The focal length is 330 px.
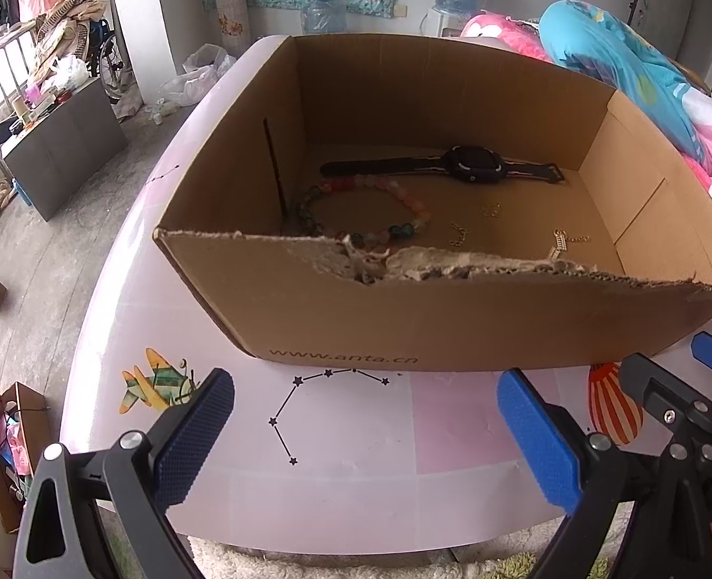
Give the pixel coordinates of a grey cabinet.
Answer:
[63,151]

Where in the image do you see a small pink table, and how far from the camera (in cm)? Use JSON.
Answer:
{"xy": [353, 436], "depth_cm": 15.4}

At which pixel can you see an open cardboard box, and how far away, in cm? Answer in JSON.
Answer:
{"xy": [416, 320], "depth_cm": 10.9}

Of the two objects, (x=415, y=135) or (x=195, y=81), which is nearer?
(x=415, y=135)

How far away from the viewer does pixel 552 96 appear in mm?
206

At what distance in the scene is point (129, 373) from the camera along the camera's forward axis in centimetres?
16.4

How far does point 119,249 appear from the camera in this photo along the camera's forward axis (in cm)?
21.6

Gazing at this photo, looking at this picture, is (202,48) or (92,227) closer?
(92,227)

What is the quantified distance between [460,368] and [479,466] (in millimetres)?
56

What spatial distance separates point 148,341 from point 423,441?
175 millimetres

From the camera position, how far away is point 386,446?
5.95 inches

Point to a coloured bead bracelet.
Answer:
(405, 203)

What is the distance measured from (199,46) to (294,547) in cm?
198.8

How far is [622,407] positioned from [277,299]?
223 millimetres

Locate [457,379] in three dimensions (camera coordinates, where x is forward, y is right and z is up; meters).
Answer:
(0.169, 0.056, -0.050)

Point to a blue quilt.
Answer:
(616, 61)

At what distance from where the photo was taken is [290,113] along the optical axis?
0.21 meters

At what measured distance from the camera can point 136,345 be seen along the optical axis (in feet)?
0.57

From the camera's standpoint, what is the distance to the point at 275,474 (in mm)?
143

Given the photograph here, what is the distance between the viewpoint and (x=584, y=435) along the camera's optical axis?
0.206ft

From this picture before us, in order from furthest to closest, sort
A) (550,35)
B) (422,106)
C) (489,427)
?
(550,35)
(422,106)
(489,427)

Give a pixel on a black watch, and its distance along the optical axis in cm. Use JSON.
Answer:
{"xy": [463, 167], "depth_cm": 24.0}

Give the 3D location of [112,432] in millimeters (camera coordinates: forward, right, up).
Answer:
(143, -150, -88)
